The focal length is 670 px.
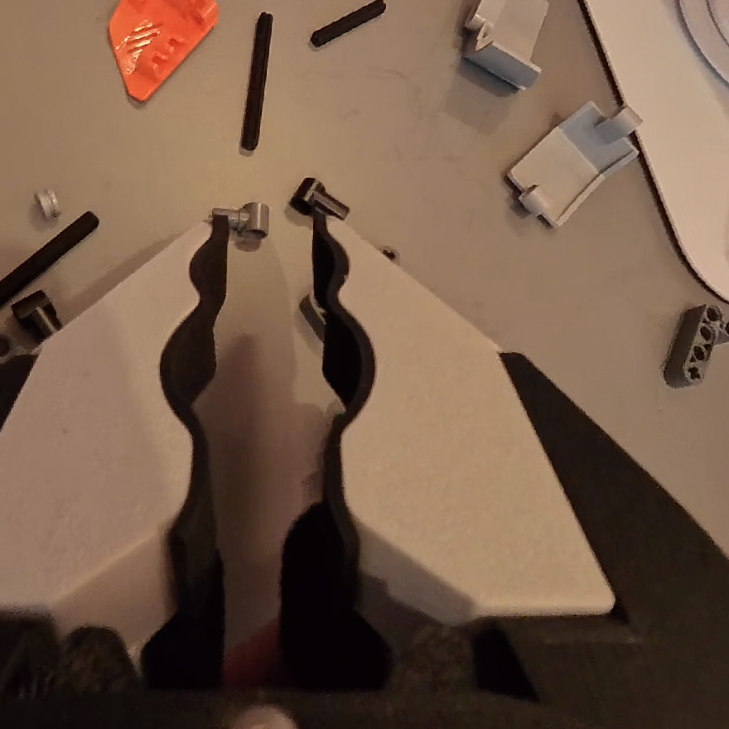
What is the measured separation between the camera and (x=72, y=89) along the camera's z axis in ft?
0.540

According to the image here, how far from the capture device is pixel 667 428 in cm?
22.6

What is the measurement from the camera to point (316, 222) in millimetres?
130

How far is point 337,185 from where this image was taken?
0.637 feet

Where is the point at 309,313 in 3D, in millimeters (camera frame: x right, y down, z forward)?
(-17, -16, 179)

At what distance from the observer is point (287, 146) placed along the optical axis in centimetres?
18.9

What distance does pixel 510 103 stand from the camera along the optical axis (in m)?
0.229

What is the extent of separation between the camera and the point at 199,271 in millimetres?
111

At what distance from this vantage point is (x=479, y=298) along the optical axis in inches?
8.16

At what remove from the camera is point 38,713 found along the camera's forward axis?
0.169 ft

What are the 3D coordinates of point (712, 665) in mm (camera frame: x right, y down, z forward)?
(29, 25, 68)

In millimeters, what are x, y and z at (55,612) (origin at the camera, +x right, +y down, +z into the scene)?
(-30, 23, 62)
